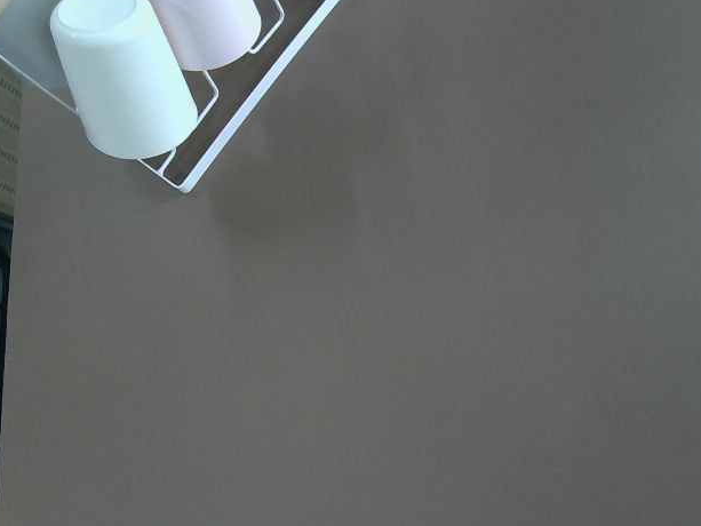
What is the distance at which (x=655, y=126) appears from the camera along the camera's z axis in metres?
0.393

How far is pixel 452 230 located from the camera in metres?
0.403

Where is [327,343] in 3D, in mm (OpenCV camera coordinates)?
(-17, 61, 402)

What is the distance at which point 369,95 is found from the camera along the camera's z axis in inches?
17.19

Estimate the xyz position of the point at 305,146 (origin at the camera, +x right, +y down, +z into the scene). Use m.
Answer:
(-0.037, -0.095, 0.437)

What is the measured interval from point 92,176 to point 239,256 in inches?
6.24

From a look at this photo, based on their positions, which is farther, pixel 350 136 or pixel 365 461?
pixel 350 136

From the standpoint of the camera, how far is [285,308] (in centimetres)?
41.3

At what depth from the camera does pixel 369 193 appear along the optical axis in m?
0.420

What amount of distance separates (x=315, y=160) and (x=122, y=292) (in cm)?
19.2

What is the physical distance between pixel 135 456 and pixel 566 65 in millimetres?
451

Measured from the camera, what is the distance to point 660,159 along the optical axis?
38.8 cm

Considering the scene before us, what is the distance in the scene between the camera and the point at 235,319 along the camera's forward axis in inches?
16.46

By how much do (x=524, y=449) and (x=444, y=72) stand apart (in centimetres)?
29.3

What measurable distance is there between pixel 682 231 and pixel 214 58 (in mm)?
347

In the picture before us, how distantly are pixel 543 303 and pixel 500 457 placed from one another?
4.42 inches

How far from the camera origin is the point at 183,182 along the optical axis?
1.456 feet

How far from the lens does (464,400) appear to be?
0.377m

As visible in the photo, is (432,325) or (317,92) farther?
(317,92)

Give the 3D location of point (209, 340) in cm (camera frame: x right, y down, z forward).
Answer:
(-11.0, 6.1, 41.8)
